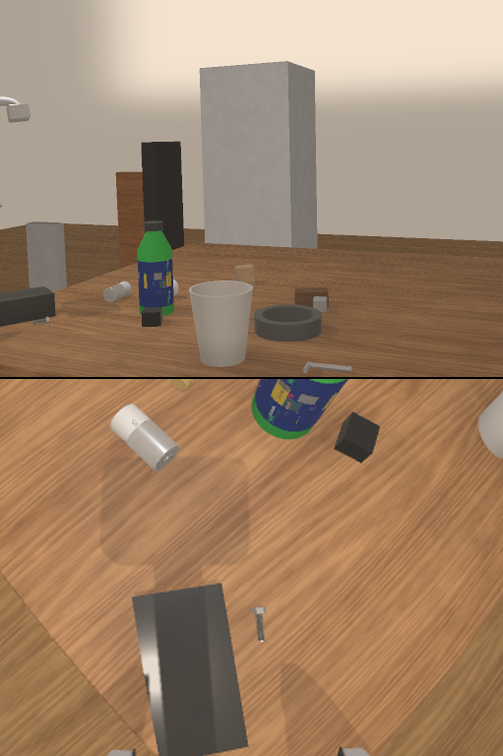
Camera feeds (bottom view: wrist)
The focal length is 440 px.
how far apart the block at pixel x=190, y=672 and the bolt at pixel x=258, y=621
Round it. 0.07 meters
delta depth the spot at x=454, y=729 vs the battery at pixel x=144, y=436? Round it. 0.73 meters
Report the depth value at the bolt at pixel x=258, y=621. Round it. 0.31 meters
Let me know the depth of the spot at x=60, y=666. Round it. 0.85 meters
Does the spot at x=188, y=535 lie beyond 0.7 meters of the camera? no
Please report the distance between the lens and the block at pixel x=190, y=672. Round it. 0.27 meters
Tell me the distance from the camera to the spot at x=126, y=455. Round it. 0.32 meters
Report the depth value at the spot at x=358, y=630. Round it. 0.34 meters
